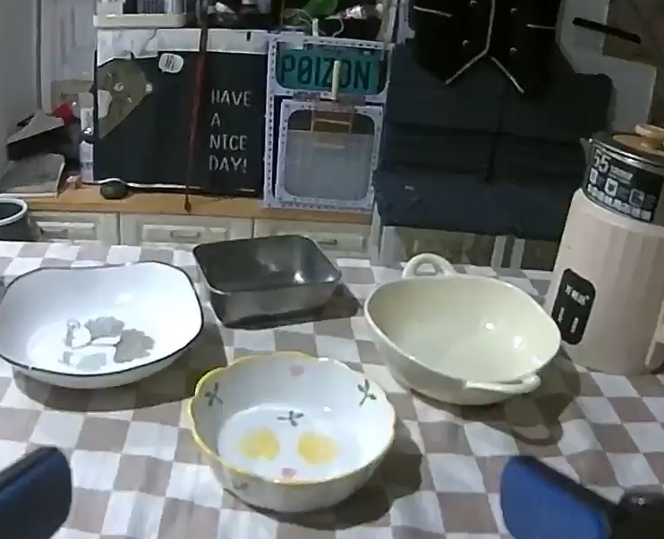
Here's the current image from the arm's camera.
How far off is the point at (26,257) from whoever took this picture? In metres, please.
0.72 m
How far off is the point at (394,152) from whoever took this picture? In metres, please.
2.17 m
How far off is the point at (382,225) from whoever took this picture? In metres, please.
2.01 m
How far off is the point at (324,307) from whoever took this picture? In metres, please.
0.68 m
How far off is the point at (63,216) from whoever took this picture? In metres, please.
2.26 m
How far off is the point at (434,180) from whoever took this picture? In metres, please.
2.16 m
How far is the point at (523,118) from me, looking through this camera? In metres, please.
2.14 m
